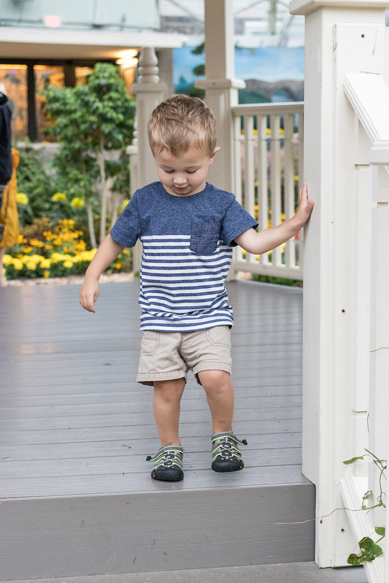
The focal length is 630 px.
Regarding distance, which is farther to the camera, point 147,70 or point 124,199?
point 124,199

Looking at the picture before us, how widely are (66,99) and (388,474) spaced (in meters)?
8.02

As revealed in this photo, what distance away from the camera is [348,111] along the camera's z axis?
1.46m

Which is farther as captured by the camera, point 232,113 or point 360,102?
point 232,113

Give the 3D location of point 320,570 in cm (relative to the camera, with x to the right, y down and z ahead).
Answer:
(32, 71, 158)

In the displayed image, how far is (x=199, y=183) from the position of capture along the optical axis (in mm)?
1637

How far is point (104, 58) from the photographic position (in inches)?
433

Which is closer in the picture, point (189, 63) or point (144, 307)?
point (144, 307)

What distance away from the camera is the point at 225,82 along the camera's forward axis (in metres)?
4.40

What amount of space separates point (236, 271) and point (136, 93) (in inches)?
60.3

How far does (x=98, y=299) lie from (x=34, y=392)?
1.80m

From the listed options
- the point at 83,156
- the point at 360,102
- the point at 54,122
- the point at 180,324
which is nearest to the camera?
the point at 360,102

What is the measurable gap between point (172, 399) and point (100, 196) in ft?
24.6

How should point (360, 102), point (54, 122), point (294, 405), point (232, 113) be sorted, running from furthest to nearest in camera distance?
point (54, 122) > point (232, 113) > point (294, 405) > point (360, 102)

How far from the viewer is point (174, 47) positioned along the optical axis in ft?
33.8

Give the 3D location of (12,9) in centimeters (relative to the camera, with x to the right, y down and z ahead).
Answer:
(-278, -430, 954)

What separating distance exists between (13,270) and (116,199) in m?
1.79

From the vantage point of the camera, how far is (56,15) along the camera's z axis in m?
9.66

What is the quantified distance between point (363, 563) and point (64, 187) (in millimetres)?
7905

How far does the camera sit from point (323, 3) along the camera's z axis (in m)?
1.41

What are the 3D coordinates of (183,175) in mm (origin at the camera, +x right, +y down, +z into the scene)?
(-28, -299, 1604)

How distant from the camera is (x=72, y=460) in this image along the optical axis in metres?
1.76

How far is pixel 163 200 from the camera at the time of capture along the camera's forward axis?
5.52ft
